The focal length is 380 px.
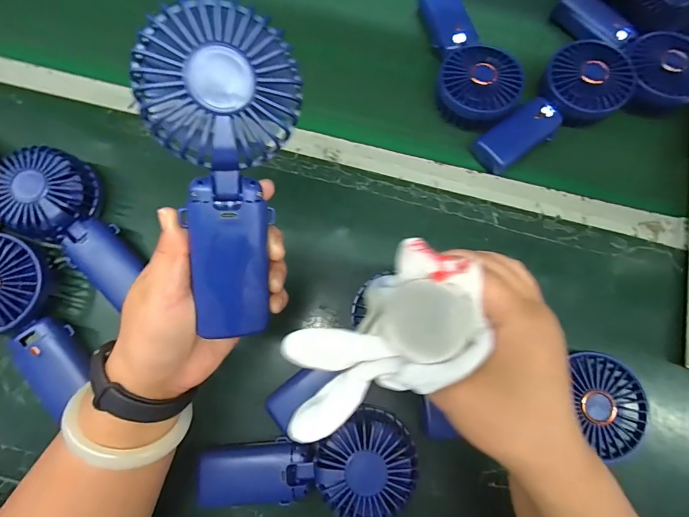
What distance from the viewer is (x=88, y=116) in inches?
15.71

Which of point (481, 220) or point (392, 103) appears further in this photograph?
point (392, 103)

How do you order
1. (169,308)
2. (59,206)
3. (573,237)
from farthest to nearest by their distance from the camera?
(573,237)
(59,206)
(169,308)

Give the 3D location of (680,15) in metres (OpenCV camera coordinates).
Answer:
(0.371, -0.268, 0.416)

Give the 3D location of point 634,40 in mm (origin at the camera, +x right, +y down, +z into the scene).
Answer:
(317, -239, 413)

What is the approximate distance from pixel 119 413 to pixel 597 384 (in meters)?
0.358

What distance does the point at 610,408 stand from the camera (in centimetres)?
31.3

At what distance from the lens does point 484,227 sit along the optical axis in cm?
39.2

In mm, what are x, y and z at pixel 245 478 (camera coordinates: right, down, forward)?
(-82, 181, 318)

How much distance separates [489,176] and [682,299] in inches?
8.68

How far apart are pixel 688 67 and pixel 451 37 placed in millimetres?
246

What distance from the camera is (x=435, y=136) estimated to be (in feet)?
1.533

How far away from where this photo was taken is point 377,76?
0.477 meters

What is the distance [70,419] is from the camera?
0.239 m

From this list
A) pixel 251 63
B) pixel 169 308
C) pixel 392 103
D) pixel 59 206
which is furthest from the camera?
pixel 392 103

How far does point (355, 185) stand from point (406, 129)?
0.447ft

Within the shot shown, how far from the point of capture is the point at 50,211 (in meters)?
0.346

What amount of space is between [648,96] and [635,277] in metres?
0.198

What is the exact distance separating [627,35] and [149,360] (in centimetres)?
55.7

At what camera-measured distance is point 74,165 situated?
368 mm

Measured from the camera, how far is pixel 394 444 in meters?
0.310

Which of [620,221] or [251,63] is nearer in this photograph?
[251,63]

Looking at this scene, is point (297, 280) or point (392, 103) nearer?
point (297, 280)
